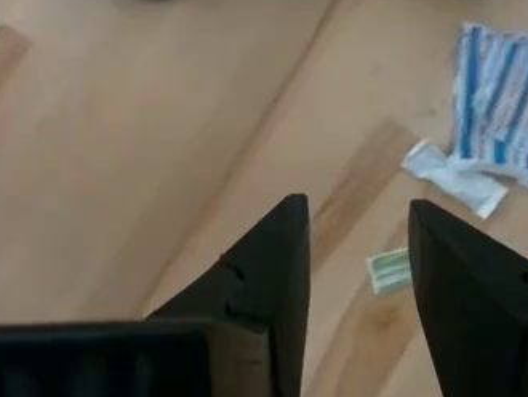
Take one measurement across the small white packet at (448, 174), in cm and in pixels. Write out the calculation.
Real span ≈ 6.1 cm
Edges: (410, 151), (496, 204)
Span in the image = √((496 - 410)² + (204 - 151)²) = 101 px
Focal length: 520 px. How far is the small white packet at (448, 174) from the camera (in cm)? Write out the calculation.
Distance from the camera = focal length × real span / span in the image = 520 × 6.1 / 101 = 31.4 cm
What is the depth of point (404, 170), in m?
0.32
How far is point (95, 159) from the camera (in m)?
0.33
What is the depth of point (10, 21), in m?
0.33
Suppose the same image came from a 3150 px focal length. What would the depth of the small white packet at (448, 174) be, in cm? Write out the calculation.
Distance from the camera = focal length × real span / span in the image = 3150 × 6.1 / 101 = 190.2 cm
